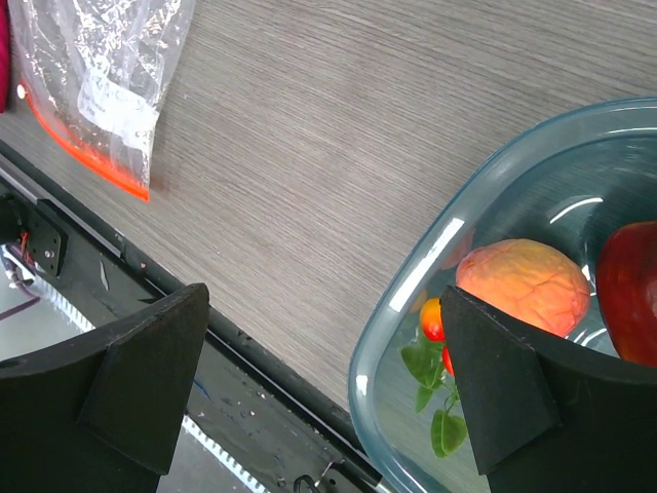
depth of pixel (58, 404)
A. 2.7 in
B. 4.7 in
A

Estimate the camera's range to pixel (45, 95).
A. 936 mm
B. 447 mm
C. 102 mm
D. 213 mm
B

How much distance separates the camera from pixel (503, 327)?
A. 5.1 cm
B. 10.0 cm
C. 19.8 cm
B

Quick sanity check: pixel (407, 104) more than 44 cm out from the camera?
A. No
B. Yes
A

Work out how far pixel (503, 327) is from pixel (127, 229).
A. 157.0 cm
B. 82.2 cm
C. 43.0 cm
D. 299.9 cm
C

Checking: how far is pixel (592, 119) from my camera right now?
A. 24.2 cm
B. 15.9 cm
B

